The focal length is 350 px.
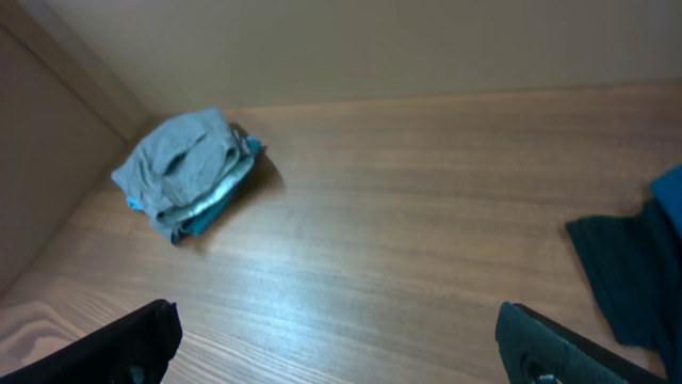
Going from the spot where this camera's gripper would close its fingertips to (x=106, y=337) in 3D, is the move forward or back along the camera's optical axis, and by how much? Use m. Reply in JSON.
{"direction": "back", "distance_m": 0.026}

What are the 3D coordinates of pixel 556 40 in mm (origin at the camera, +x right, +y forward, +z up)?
(320, 500, 220)

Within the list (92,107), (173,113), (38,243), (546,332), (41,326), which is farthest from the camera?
(173,113)

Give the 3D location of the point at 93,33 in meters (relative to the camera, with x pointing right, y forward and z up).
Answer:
(-0.576, 0.806, 0.370)

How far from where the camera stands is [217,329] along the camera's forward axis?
514mm

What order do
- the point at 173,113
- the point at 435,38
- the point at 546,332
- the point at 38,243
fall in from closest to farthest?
the point at 546,332
the point at 435,38
the point at 38,243
the point at 173,113

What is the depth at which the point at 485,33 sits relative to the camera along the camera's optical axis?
1.726ft

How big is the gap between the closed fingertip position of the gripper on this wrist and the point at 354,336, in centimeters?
37.9

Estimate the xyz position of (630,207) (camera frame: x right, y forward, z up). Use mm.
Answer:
(359, 420, -20)

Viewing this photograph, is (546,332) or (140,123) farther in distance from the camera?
(140,123)

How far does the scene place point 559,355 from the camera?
7.1 centimetres

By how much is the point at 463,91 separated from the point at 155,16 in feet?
2.074

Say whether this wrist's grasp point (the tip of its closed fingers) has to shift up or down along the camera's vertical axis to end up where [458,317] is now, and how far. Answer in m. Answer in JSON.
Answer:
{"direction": "down", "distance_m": 0.117}

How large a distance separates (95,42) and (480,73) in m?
0.882

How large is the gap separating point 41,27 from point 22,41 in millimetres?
52

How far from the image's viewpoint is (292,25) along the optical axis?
0.620 metres

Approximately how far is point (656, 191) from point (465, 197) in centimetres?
21.9

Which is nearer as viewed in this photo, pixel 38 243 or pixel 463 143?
pixel 463 143

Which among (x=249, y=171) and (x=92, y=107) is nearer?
(x=249, y=171)

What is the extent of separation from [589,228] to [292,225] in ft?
1.365

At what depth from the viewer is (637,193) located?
1.398ft

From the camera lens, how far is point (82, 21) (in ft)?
2.576

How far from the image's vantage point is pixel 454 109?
0.615 m

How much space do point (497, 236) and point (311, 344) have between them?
0.283 meters

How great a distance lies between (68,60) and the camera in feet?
2.708

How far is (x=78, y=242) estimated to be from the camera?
762 millimetres

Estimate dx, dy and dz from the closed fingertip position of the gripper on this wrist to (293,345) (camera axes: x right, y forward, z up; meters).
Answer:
(-0.059, 0.366, -0.171)
